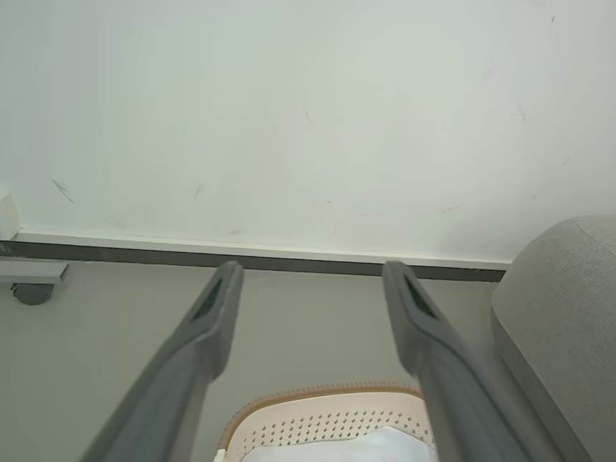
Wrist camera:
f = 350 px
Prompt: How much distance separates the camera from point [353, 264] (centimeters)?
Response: roughly 85.9 centimeters

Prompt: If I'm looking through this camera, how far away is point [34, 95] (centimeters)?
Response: roughly 59.2 centimeters

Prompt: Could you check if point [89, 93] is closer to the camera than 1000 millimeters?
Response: yep

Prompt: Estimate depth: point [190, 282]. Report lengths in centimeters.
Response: roughly 76.5 centimeters

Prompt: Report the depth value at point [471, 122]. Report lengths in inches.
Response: roughly 27.4 inches

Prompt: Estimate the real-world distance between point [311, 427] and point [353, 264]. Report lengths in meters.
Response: roughly 0.452 meters

